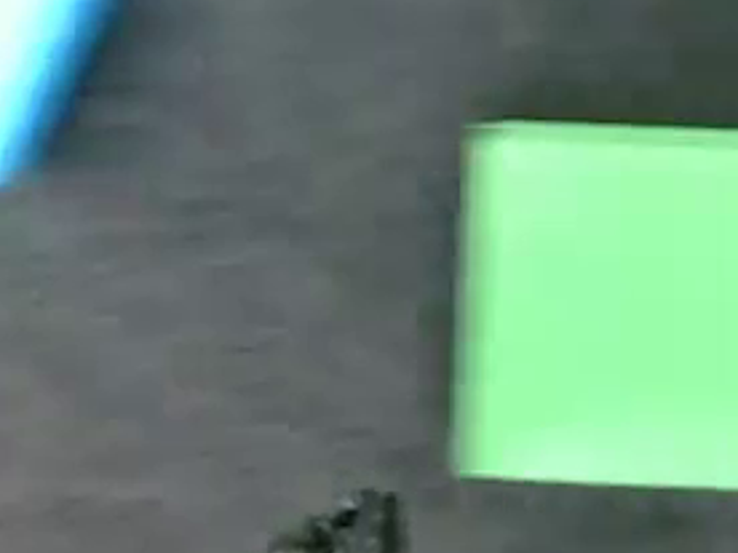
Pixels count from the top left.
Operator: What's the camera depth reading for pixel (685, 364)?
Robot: 12.0 centimeters
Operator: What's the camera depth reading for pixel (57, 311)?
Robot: 13.3 centimeters
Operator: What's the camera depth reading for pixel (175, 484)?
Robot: 13.9 centimeters
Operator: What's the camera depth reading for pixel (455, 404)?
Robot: 13.2 centimeters
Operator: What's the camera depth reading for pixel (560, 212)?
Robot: 11.6 centimeters
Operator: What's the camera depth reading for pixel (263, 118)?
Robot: 12.4 centimeters
